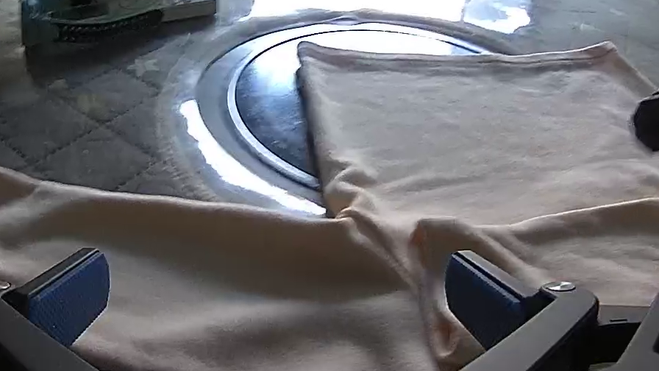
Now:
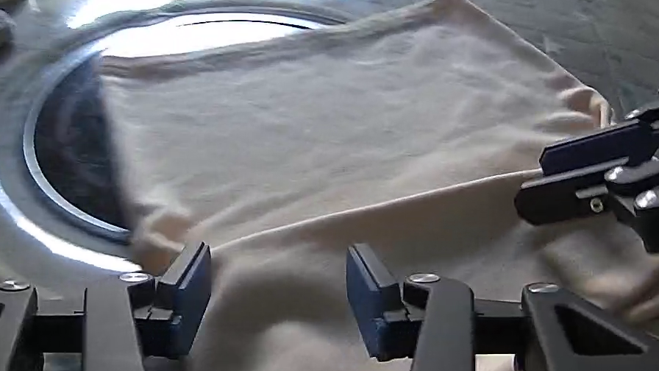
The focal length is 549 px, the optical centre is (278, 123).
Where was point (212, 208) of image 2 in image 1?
[393, 175]
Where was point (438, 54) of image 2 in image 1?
[589, 94]
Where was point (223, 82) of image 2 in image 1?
[407, 82]
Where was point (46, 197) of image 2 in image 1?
[246, 142]
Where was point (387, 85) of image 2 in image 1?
[544, 110]
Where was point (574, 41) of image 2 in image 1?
out of view
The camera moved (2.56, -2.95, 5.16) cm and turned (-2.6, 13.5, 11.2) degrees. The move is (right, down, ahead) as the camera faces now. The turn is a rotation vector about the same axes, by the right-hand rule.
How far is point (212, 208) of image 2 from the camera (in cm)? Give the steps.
Match in image 1: (393, 175)
Lens distortion: small
Corrected for the turn = (393, 175) rotated by (2.6, -13.5, -11.2) degrees = (268, 139)
Parallax in y = 139 - 208 = -69 px
Pixels from centre = 139 - 123 = 16 px
Depth = (focal length · move down - pixels from centre · move ahead) / parallax = (549 · (-2.95) - 16 · 5.16) / (-69) = (-1619.55 - 82.56) / (-69) = -1702.11 / (-69) = 24.7 cm
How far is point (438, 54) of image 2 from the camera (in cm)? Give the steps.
Match in image 1: (589, 94)
Lens distortion: too large to triangulate
Depth by eye ≈ 36.0 cm
